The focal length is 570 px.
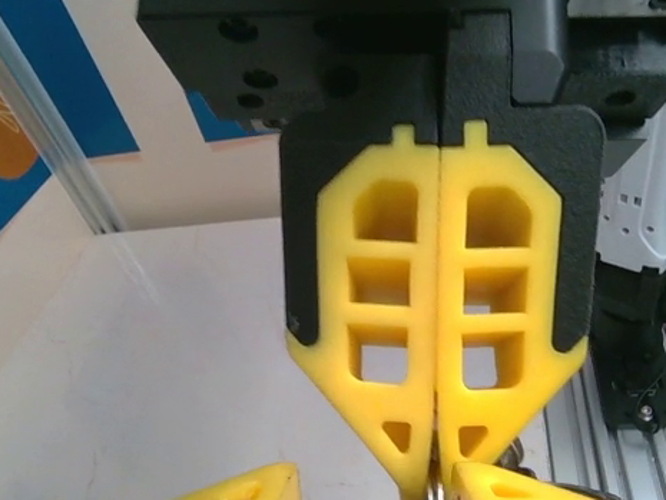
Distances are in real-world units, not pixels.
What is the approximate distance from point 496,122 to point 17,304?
876mm

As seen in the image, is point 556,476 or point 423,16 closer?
point 423,16

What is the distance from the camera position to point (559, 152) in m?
0.086

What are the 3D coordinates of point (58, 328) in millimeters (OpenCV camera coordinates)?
(-391, 113, 817)

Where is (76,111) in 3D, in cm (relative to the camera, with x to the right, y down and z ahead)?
(-38.3, -20.7, 87.5)

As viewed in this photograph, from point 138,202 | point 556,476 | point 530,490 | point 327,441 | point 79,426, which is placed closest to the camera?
point 530,490

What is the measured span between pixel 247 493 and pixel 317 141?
0.054 m

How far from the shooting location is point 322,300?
93 millimetres

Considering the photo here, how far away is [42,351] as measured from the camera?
0.786 m

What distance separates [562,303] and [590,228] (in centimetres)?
1.3

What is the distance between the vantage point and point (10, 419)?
27.63 inches

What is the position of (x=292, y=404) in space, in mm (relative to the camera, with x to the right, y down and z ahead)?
(-44, 170, 615)

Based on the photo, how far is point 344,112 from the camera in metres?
0.091

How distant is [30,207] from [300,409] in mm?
540

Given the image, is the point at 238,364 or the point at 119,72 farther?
the point at 119,72

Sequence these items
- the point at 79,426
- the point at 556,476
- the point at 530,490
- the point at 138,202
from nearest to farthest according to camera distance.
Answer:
the point at 530,490
the point at 556,476
the point at 79,426
the point at 138,202

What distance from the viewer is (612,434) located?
0.504 m

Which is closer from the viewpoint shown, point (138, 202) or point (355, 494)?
point (355, 494)

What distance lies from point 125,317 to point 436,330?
77.8 cm

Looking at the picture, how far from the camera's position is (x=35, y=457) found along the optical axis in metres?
0.645

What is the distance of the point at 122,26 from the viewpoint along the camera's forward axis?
77.6cm

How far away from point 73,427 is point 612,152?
69.2 cm

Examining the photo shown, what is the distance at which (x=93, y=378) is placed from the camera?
0.721 m
